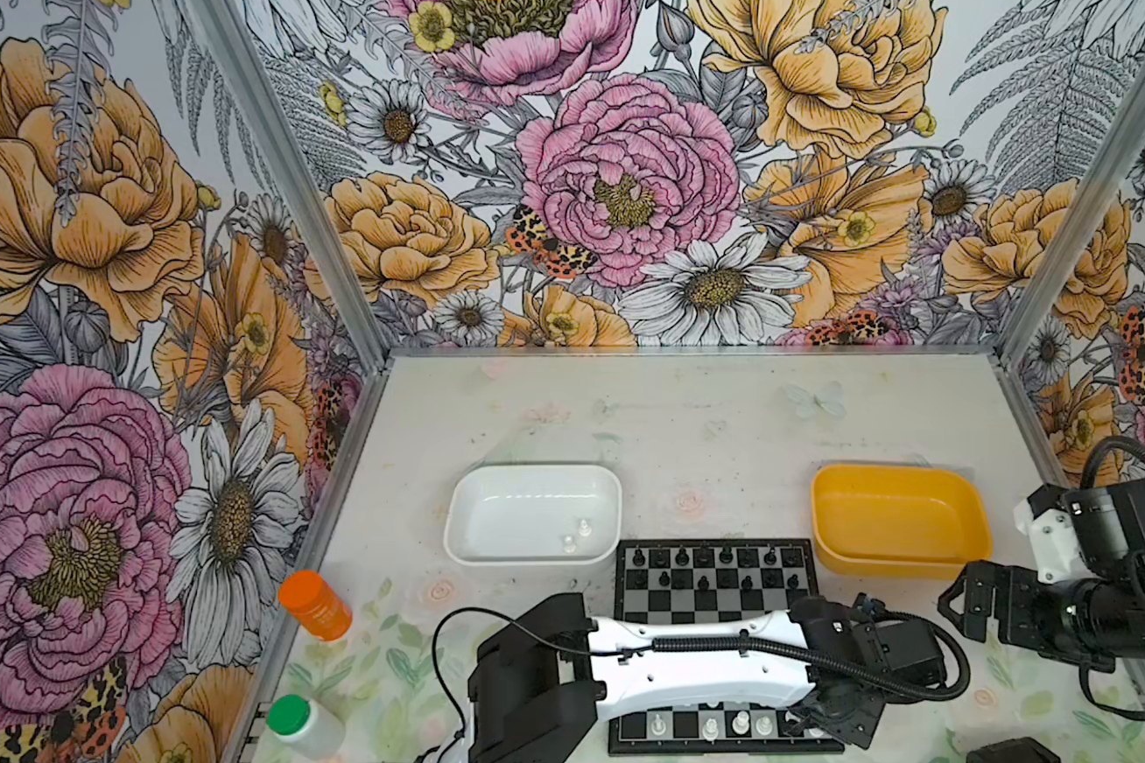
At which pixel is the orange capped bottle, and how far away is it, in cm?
(306, 596), 81.8 cm
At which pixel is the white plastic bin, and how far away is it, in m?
(499, 514), 1.021 m
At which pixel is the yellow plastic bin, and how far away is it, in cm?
(928, 521), 99.6 cm
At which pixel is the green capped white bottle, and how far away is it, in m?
(305, 726), 0.738 m
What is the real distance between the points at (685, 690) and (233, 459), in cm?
71.2
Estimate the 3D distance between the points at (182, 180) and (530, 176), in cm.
44.1
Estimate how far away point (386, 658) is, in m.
0.88
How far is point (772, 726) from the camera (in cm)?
80.2
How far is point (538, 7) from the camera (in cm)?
85.0
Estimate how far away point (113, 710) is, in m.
0.68
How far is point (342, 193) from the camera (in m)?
1.04
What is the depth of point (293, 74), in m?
0.90
